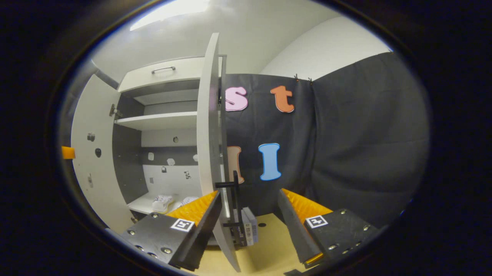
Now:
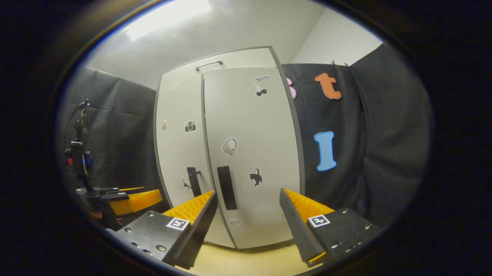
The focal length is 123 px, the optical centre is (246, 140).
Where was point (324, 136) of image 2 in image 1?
[269, 147]
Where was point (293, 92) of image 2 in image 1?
[245, 102]
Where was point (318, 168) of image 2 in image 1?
[261, 177]
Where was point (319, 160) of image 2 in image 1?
[263, 170]
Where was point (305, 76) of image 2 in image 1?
[262, 87]
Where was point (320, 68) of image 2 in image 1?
[280, 81]
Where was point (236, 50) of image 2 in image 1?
[192, 56]
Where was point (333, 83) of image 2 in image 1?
[288, 97]
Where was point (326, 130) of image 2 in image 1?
[272, 142]
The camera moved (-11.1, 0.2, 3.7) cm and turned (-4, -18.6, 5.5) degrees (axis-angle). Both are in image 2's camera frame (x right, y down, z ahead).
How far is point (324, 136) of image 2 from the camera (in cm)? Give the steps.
Match in image 1: (269, 147)
Lens distortion: too large to triangulate
Estimated depth ≈ 72.8 cm
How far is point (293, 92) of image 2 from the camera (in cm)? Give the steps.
Match in image 1: (245, 102)
Lens distortion: too large to triangulate
Estimated depth ≈ 80.1 cm
